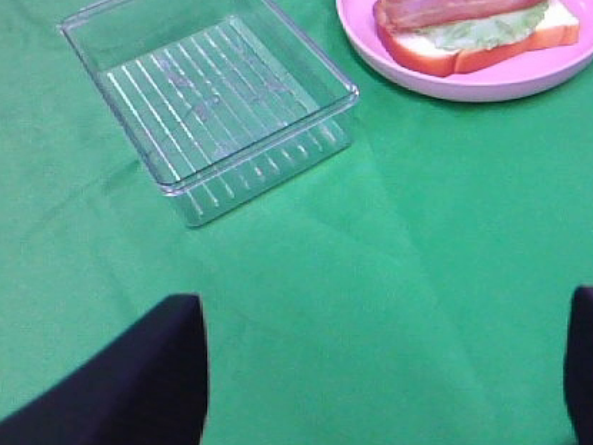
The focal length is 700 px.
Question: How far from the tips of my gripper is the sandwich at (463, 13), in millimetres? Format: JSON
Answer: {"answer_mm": 417}

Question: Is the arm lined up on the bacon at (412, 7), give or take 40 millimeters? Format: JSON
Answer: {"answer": true}

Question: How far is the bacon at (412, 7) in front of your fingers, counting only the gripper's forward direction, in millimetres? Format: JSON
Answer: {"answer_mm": 419}

